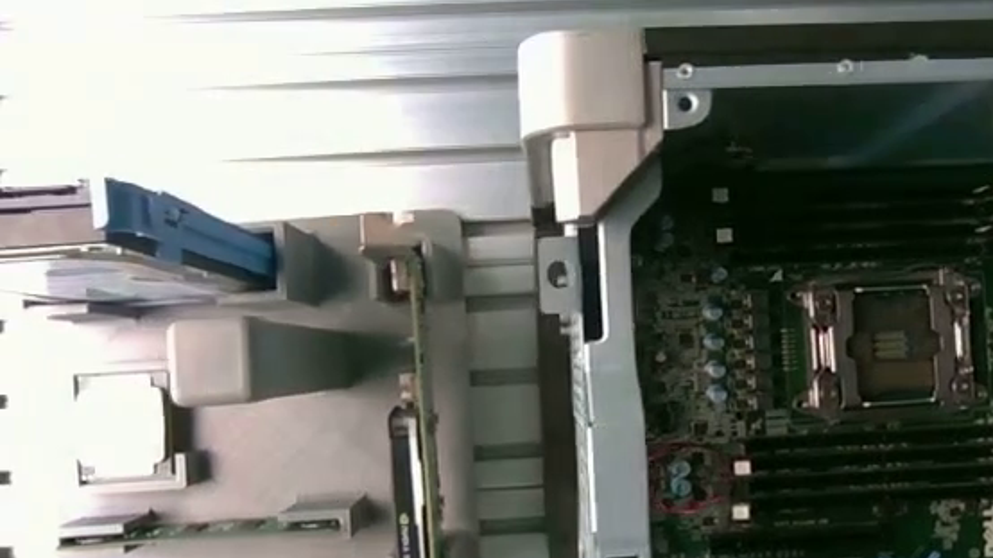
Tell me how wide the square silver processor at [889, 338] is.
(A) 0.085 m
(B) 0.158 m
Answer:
(A)
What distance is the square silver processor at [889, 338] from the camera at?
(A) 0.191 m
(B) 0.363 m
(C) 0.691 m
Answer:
(B)
